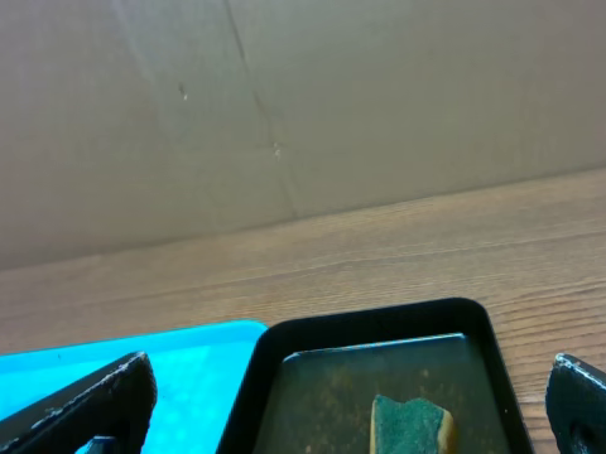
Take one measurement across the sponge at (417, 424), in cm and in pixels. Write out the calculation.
Real span ≈ 5.1 cm
Edges: (371, 424), (453, 424)
Apparent span = 453 − 371 = 82 px
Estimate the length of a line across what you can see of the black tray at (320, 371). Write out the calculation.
Real span ≈ 19.0 cm
Edges: (245, 376), (508, 376)
Apparent span = 508 − 245 = 263 px
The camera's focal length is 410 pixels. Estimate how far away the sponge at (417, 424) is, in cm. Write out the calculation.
Distance = focal length × real span / apparent span = 410 × 5.1 / 82 = 25.5 cm
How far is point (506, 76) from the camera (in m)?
0.532
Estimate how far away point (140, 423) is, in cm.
9.0
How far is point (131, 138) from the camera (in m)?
0.612
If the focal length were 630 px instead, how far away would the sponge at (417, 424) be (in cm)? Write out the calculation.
Distance = focal length × real span / apparent span = 630 × 5.1 / 82 = 39.2 cm
